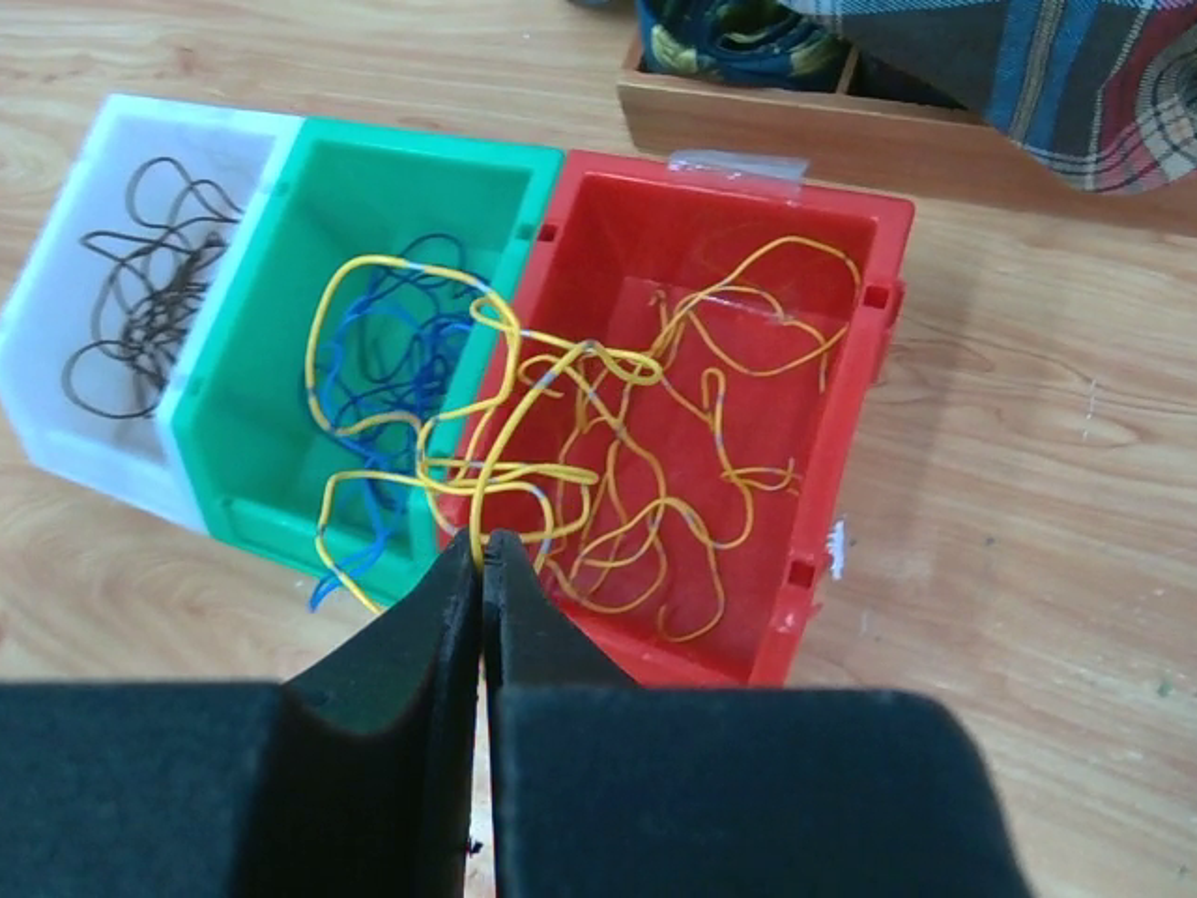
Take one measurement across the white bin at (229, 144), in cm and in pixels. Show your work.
True size ≈ 18.4 cm
Edges: (85, 484), (173, 102)
Apparent size = √((173 - 85)² + (484 - 102)²) = 392 px
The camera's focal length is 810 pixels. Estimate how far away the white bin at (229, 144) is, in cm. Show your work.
Depth = focal length · true size / apparent size = 810 · 18.4 / 392 = 38.0 cm
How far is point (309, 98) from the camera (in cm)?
45.2
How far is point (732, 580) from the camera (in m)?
0.308
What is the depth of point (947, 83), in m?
0.244
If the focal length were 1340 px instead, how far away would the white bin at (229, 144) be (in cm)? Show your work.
Depth = focal length · true size / apparent size = 1340 · 18.4 / 392 = 62.9 cm
